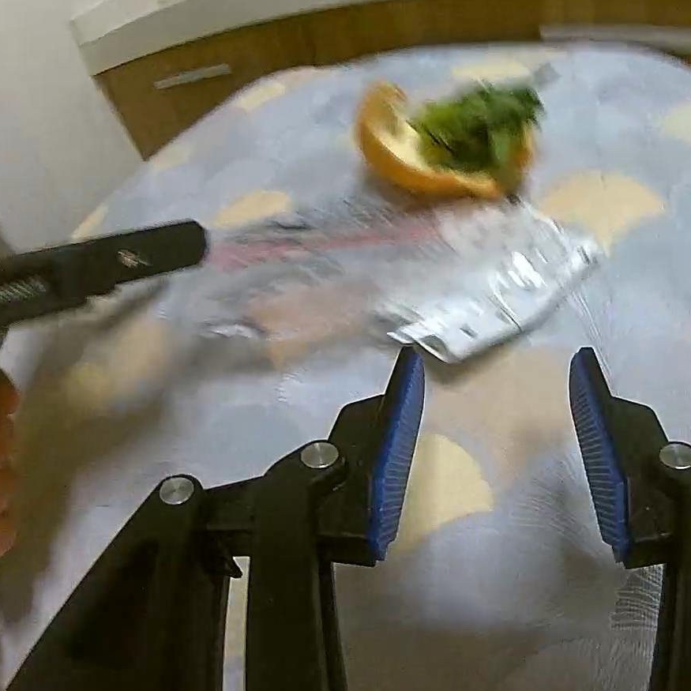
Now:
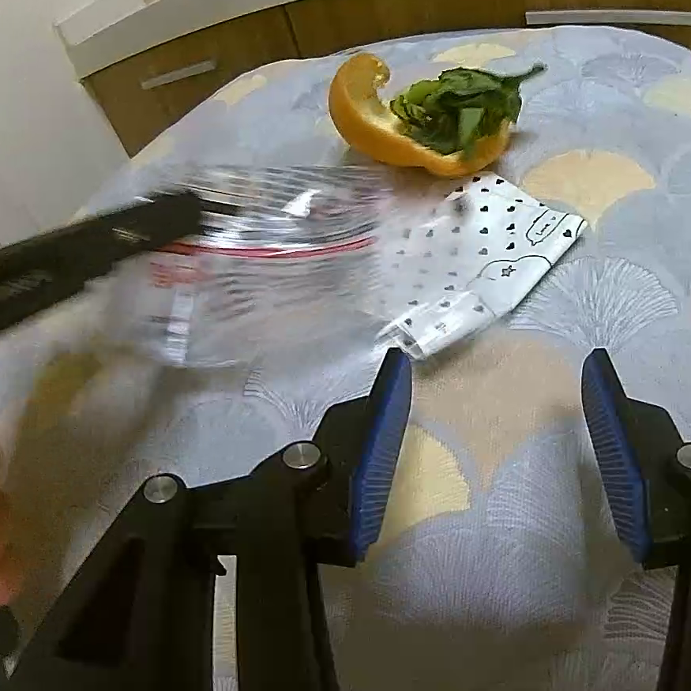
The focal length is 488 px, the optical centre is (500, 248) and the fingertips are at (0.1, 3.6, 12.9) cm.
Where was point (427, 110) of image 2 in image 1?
[451, 135]
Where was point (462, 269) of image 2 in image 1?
[479, 284]
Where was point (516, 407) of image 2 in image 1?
[533, 418]
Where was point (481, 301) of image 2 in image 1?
[498, 314]
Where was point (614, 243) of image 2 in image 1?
[625, 265]
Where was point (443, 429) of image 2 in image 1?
[462, 435]
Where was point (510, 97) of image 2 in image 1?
[526, 119]
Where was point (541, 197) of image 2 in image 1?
[556, 218]
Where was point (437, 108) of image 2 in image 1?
[461, 133]
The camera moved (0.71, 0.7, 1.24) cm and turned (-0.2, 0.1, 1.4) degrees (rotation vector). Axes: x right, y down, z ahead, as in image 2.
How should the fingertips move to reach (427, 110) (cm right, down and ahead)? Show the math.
Same point in image 1: (451, 135)
Lens distortion: too large to triangulate
Estimated depth ~ 20.1 cm
Right of the camera ~ -3.1 cm
Down from the camera ~ -5.9 cm
From the fingertips = (right, down, depth) - fingertips = (-3.1, -5.9, 20.1) - (0.1, 3.6, 12.9) = (-3.2, -9.5, 7.2) cm
Between the fingers? no
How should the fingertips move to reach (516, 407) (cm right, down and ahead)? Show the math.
Same point in image 1: (533, 418)
Lens distortion: too large to triangulate
Estimated depth ~ 14.7 cm
Right of the camera ~ 0.5 cm
Down from the camera ~ 5.0 cm
From the fingertips = (right, down, depth) - fingertips = (0.5, 5.0, 14.7) - (0.1, 3.6, 12.9) = (0.4, 1.4, 1.8) cm
Between the fingers? maybe
